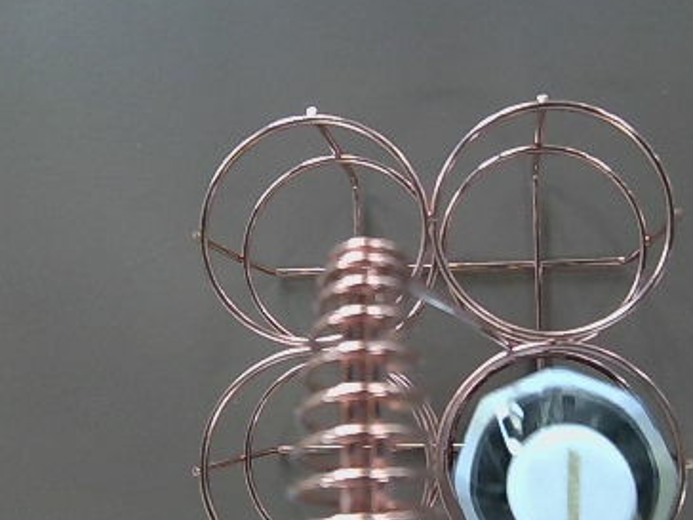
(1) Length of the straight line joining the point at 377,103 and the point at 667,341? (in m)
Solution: 0.182 m
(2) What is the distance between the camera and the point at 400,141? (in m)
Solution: 0.443 m
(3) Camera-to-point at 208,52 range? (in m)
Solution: 0.465 m
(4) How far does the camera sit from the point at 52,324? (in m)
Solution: 0.455 m
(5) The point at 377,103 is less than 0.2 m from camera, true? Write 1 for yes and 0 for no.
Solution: 0
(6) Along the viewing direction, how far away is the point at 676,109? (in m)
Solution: 0.424 m
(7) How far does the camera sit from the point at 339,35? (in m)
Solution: 0.456 m
